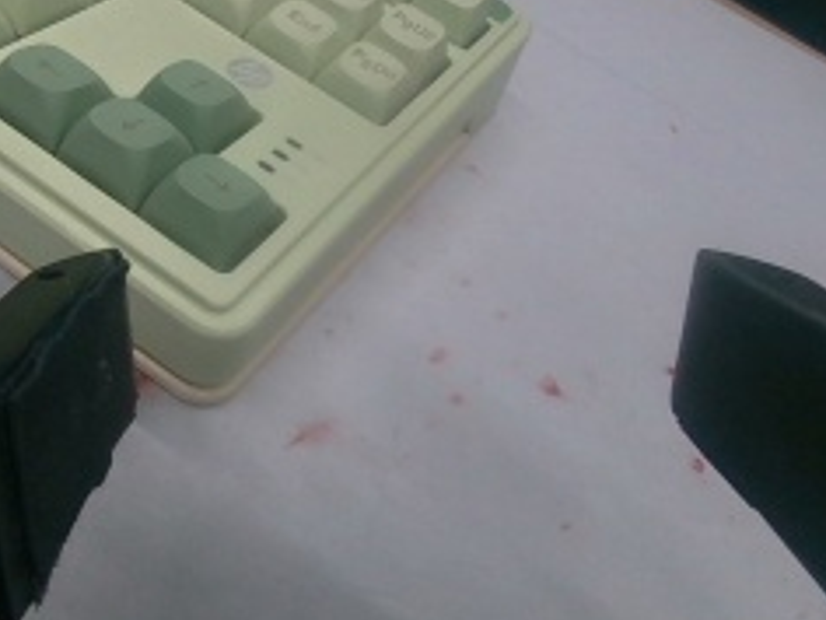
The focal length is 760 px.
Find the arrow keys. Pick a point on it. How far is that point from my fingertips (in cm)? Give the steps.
Where the fingertips would meet: pixel (405, 317), depth: about 11.2 cm
Arrow keys: pixel (131, 145), depth: about 13.0 cm
Forward = object depth - fingertip depth = 13.0 - 11.2 = 1.8 cm
Right of the fingertips: about -4.5 cm
Down from the fingertips: about -2.8 cm
Straight-line distance = sqrt(forward^2 + right^2 + down^2) = sqrt(1.8^2 + (-4.5)^2 + (-2.8)^2) = 5.6 cm
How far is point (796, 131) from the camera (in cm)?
32.4
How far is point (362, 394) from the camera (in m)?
0.150
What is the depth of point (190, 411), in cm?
13.4
